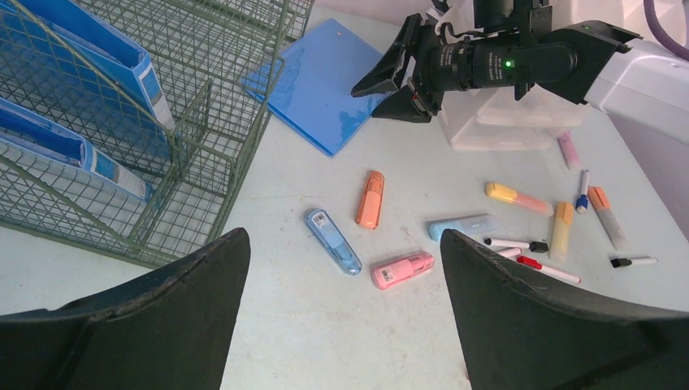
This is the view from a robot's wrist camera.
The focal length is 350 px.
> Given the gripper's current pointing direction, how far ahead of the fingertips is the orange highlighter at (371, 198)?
19.4 centimetres in the pointing direction.
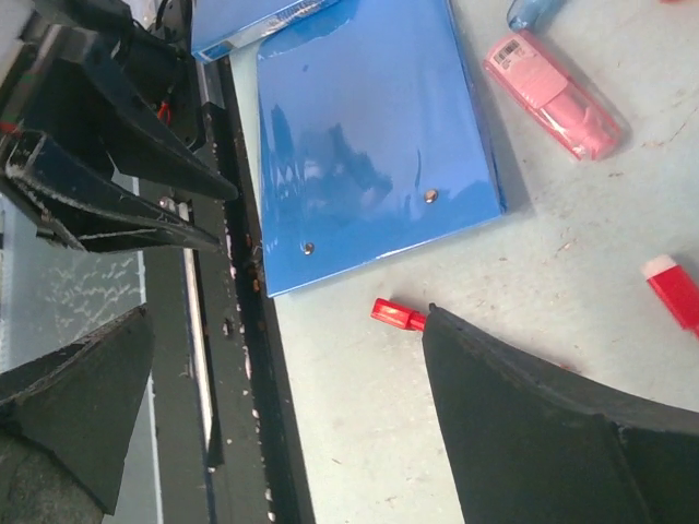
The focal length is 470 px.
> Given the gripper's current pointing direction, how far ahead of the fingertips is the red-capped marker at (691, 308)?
2.0 centimetres in the pointing direction.
